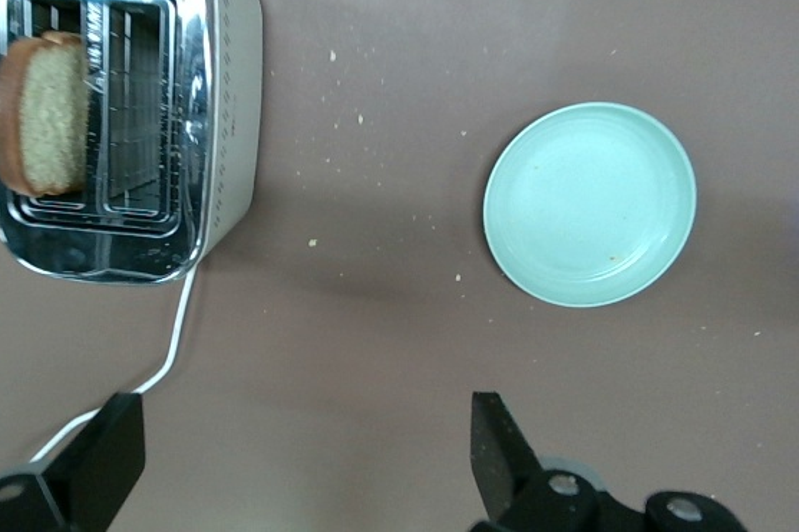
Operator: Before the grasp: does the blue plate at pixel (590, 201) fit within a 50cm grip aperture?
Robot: yes
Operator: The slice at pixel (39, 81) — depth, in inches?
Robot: 13.2in
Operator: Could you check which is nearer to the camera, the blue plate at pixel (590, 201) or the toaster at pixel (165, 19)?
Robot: the toaster
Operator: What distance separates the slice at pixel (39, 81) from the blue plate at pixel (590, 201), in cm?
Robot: 47.4cm
